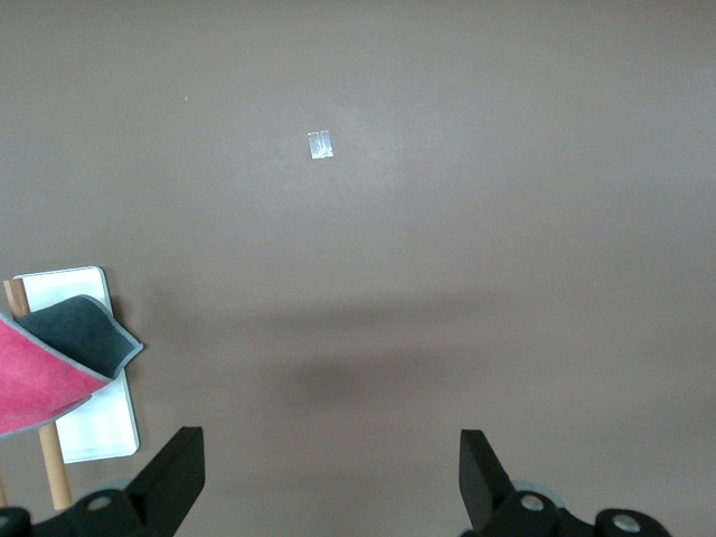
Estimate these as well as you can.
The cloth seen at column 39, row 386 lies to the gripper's left.
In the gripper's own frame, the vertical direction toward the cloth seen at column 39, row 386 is down.
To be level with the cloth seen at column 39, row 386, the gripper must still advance 251 mm.
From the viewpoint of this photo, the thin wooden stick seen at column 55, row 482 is 444 mm away.
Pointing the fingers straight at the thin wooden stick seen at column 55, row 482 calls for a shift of 306 mm to the left and 178 mm down.
